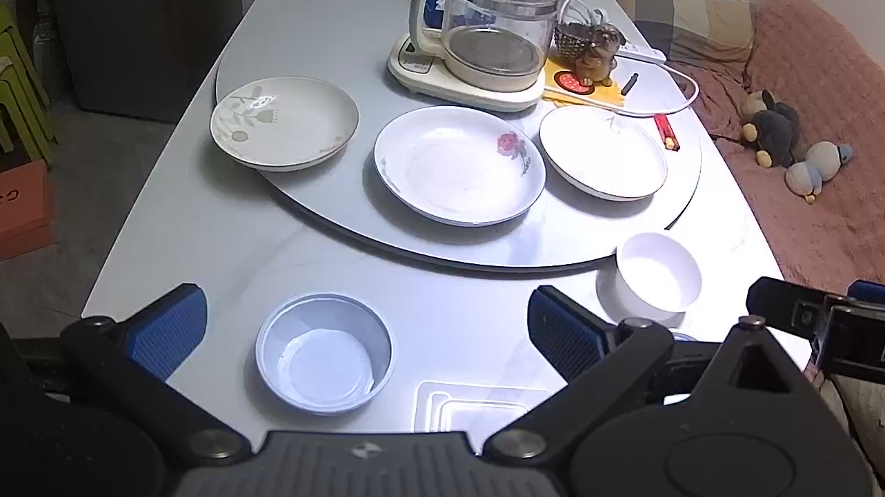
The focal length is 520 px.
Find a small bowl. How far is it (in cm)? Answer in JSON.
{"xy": [662, 274], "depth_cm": 53.6}
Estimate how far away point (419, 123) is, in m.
0.649
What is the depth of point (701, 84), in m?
1.604
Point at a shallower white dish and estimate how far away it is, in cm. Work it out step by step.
Location: (459, 165)
Edge pixels: (374, 155), (545, 177)
Size in pixels = √((545 - 374)² + (177 - 155)²) = 172 px
Actual size ≈ 19.9 cm
Depth = focal length × actual size / size in pixels = 520 × 19.9 / 172 = 60.2 cm
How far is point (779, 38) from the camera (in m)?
1.540
